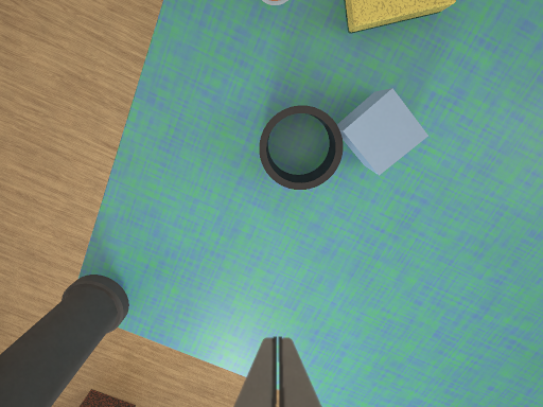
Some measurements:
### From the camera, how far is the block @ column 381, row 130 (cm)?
31.7 centimeters or so.

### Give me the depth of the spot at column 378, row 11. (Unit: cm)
It's about 31.0 centimeters away.

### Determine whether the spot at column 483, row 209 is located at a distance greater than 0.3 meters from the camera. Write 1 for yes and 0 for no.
1

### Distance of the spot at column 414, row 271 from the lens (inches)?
About 16.9 inches from the camera.

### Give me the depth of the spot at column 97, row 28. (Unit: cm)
The spot at column 97, row 28 sits about 99.9 centimeters away.

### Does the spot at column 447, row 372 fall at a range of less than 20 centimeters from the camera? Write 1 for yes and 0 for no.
0

